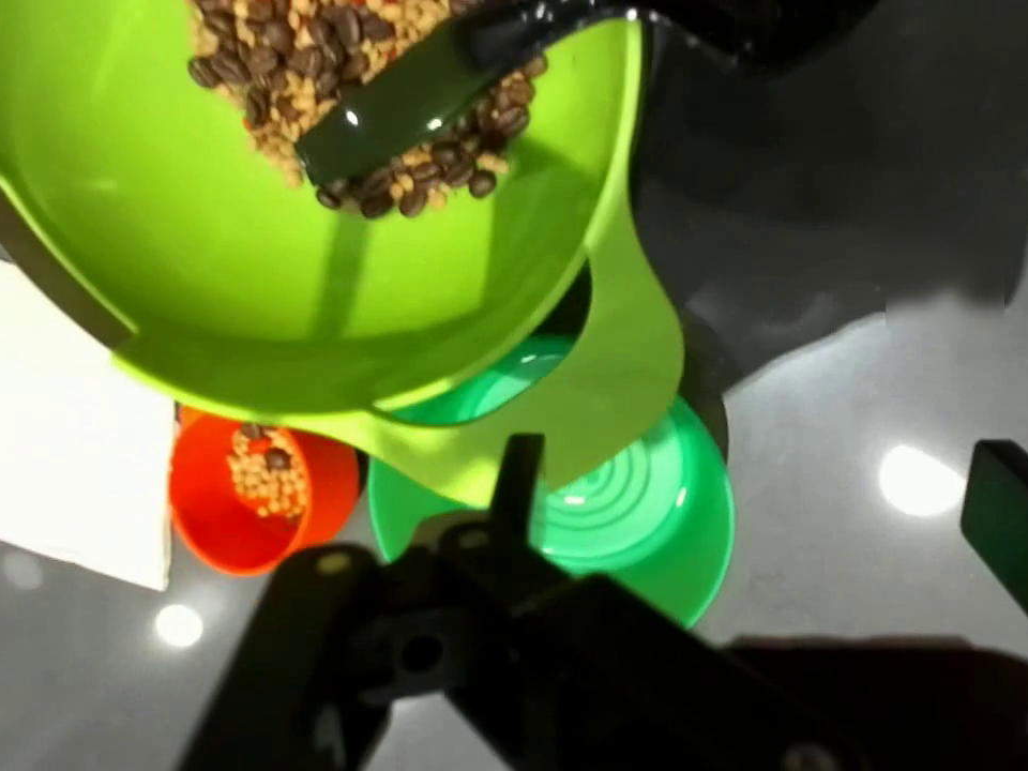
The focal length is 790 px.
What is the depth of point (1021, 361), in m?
0.262
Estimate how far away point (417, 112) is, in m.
0.203
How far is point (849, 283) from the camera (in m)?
0.263
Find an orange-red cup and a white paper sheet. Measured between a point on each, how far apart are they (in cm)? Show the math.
Orange-red cup: at (209, 525), depth ≈ 30.3 cm
White paper sheet: at (46, 407), depth ≈ 33.1 cm
Difference across the image ≈ 9.4 cm
Depth difference = 33.1 − 30.3 = 2.8 cm
Straight-line distance = √(difference across the image² + depth difference²) = √(9.4² + 2.8²) = 9.8 cm
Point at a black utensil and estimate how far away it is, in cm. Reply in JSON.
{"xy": [389, 119], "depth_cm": 21.1}
